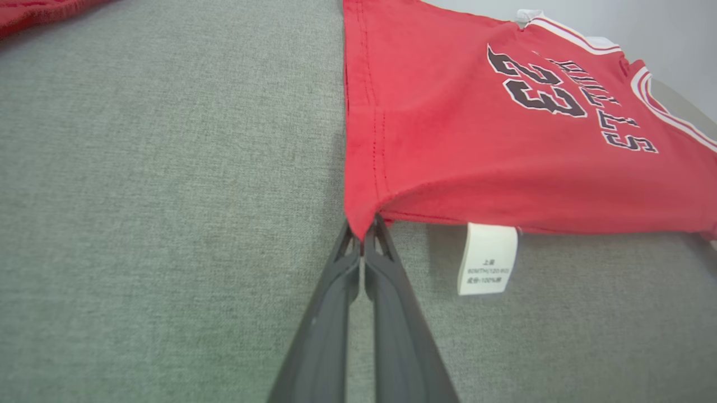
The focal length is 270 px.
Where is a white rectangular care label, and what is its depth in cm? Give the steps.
Position in the image: (485, 258)
Opposite edges: (481, 294), (494, 226)
Size in pixels = √((494 - 481)² + (294 - 226)²) = 69 px
True size ≈ 3.2 cm
Distance = focal length × true size / size in pixels = 270 × 3.2 / 69 = 12.5 cm
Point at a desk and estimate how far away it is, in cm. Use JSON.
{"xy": [140, 196], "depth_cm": 12.0}
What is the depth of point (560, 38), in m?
0.34
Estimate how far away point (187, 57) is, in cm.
16.7
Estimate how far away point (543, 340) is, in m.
0.14
